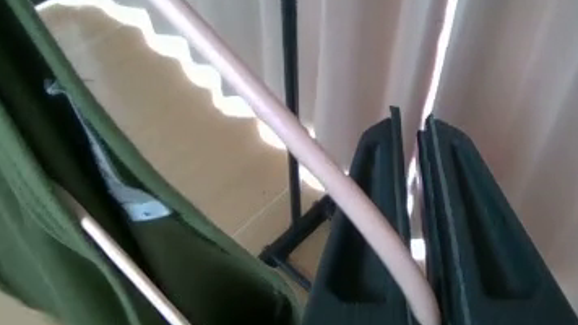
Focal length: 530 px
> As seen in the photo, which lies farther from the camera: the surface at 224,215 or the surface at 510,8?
The surface at 224,215
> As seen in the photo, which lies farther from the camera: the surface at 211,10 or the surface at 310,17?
The surface at 211,10
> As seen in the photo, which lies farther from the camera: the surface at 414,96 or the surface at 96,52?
The surface at 96,52
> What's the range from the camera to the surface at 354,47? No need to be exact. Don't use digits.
Thirty-four inches
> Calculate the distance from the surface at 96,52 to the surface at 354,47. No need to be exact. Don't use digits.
Thirty-eight inches
